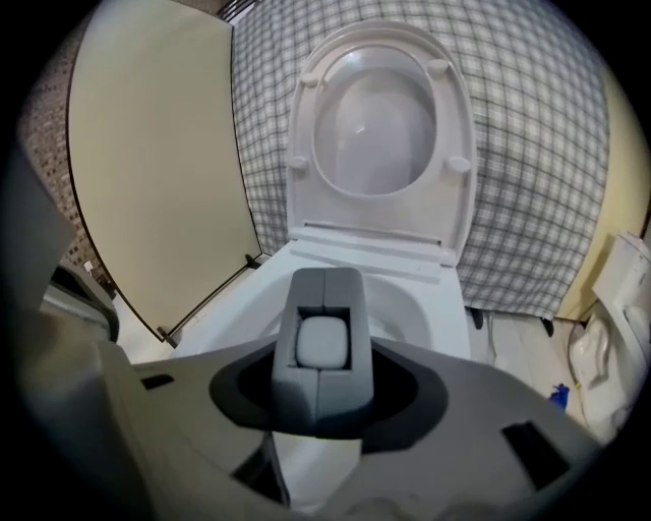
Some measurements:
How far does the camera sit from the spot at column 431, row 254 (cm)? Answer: 24.4
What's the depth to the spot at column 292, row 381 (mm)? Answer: 57
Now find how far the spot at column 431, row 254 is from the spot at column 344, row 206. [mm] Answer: 190
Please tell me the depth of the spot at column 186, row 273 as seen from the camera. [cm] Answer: 67.7
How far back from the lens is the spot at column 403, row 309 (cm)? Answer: 22.8
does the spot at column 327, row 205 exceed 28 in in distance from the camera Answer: no
